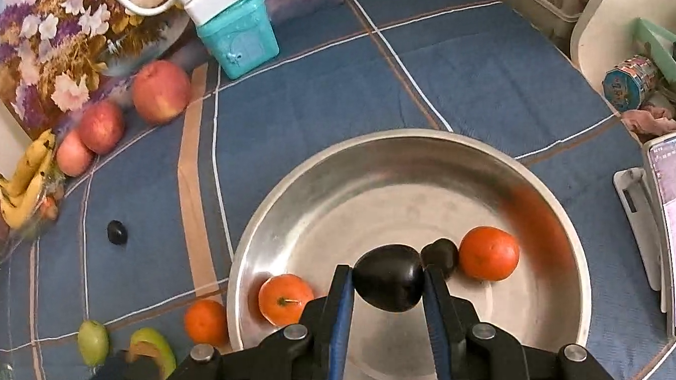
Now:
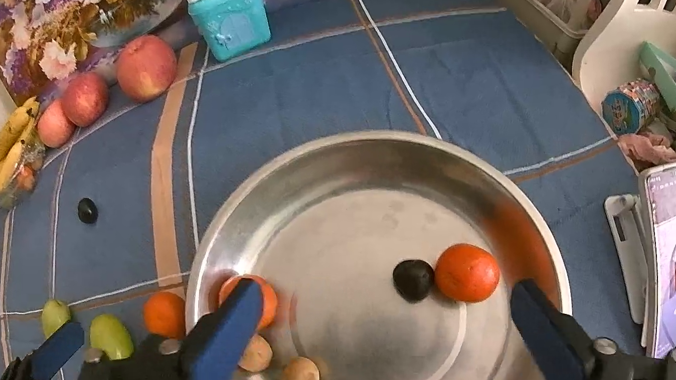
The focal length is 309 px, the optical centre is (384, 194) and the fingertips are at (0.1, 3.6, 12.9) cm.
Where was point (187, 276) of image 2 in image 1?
[225, 283]
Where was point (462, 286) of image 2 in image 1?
[485, 265]
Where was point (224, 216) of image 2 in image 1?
[257, 223]
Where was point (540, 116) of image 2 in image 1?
[545, 101]
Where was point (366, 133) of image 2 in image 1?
[383, 133]
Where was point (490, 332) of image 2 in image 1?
[516, 308]
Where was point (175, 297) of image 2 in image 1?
[214, 303]
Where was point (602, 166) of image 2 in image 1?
[607, 143]
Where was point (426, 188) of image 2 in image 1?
[444, 178]
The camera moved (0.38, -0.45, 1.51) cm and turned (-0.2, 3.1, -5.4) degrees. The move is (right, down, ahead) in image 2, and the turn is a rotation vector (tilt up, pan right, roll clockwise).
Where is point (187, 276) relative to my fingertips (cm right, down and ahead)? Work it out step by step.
In image 1: (225, 283)
Lens distortion: too large to triangulate
Depth by eye ≈ 19.3 cm
Right of the camera ≈ -14.9 cm
Down from the camera ≈ 6.2 cm
From the fingertips = (right, down, depth) - fingertips = (-14.9, 6.2, 19.3) - (0.1, 3.6, 12.9) = (-15.0, 2.6, 6.4) cm
Between the fingers? no
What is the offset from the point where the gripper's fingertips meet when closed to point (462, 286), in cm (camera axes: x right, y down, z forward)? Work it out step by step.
In image 1: (485, 265)
Lens distortion: small
With the camera's turn undone = (485, 265) rotated by (0.2, -3.1, 5.4) degrees = (460, 271)
Disparity in y = 271 - 286 = -15 px
Pixels from centre = 271 - 194 = 77 px
Depth = (focal length * move down - pixels from centre * move ahead) / disparity = (309 * (-0.45) - 77 * 1.51) / (-15) = (-139.05 - 116.27) / (-15) = -255.32 / (-15) = 17.0 cm
Right of the camera ≈ 4.5 cm
Down from the camera ≈ 5.3 cm
From the fingertips = (right, down, depth) - fingertips = (4.5, 5.3, 17.0) - (0.1, 3.6, 12.9) = (4.4, 1.7, 4.1) cm
Between the fingers? no
